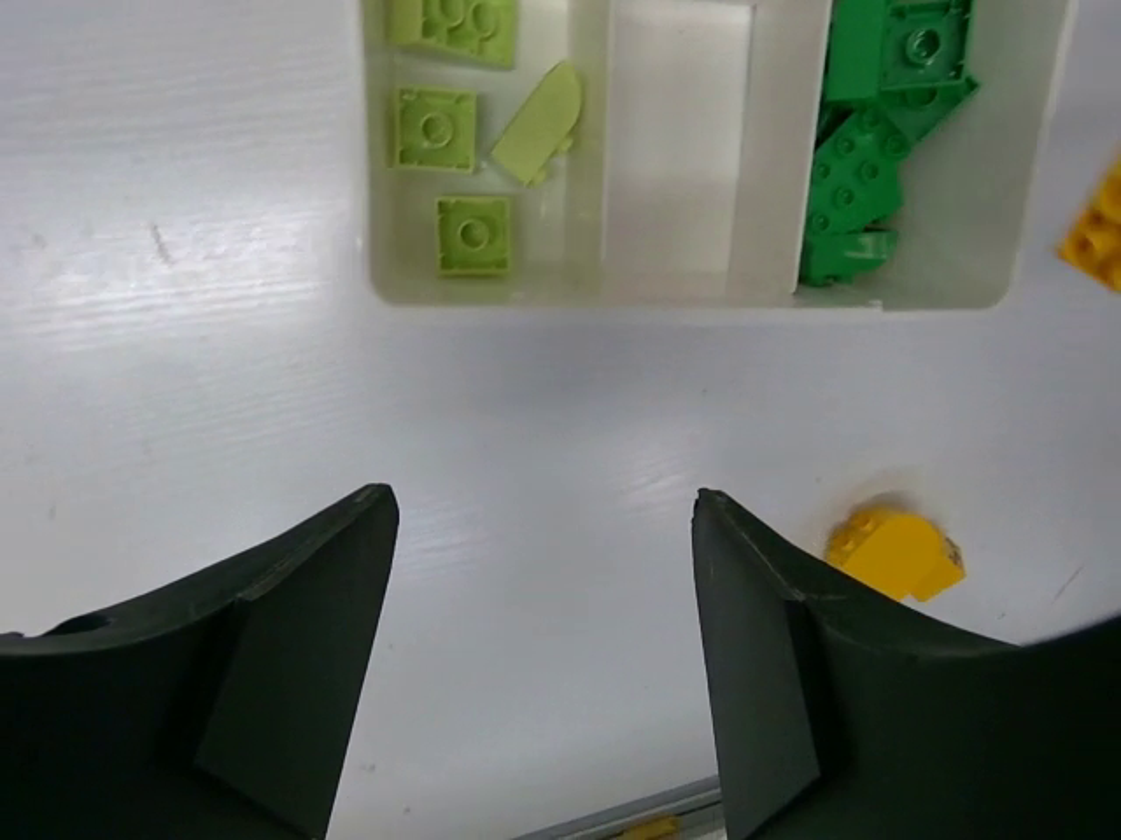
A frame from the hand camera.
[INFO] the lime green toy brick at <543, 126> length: 4.6 cm.
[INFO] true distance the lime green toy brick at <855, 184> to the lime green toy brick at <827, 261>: 3.6 cm.
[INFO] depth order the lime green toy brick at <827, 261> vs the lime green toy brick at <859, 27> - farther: The lime green toy brick at <827, 261>.
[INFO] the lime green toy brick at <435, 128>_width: 3.2 cm.
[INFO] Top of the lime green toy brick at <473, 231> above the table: 2.5 cm.
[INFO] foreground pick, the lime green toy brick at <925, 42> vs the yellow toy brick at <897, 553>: The lime green toy brick.
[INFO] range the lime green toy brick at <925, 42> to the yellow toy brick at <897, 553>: 25.5 cm.
